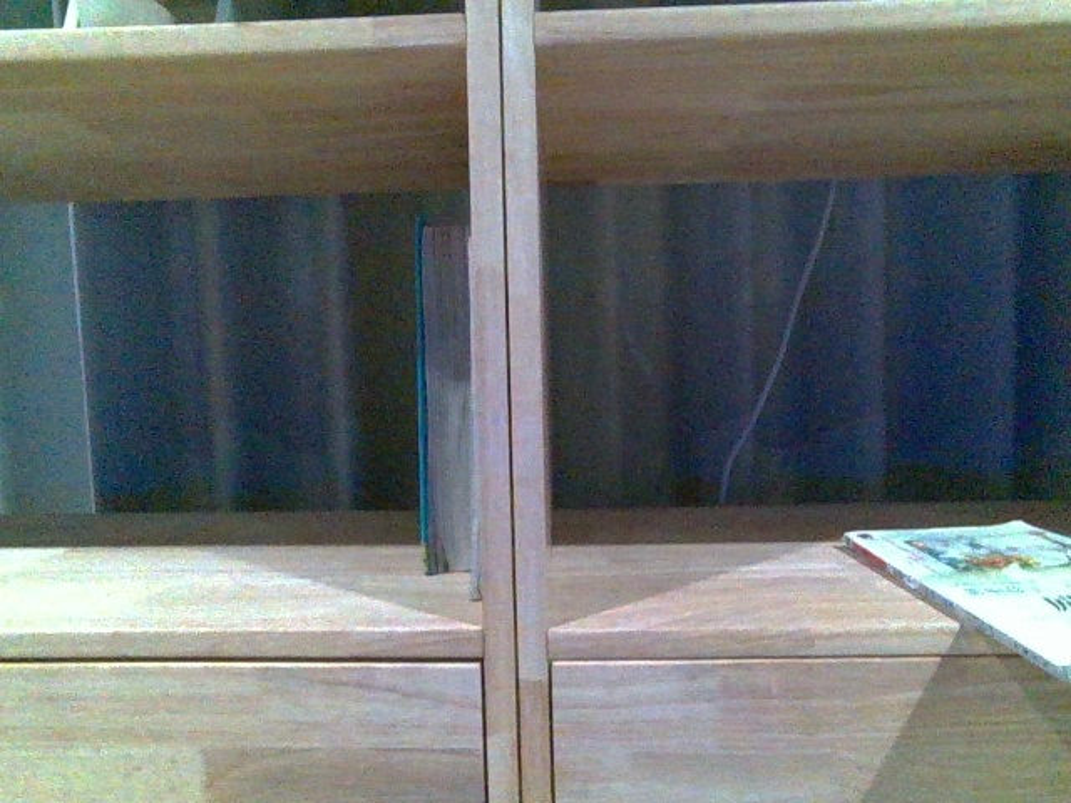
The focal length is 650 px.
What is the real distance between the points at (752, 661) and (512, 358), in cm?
22.9
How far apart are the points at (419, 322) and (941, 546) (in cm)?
41.2
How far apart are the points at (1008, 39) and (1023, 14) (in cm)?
2.1
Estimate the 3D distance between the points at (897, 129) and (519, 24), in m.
0.227
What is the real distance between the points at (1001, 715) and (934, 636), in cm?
6.3
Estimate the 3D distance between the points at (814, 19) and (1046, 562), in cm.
38.4
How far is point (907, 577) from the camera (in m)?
0.442
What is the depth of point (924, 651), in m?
0.369
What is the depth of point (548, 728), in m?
0.381
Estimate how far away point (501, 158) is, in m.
0.362
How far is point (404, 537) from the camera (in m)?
0.489
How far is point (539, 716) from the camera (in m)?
0.383
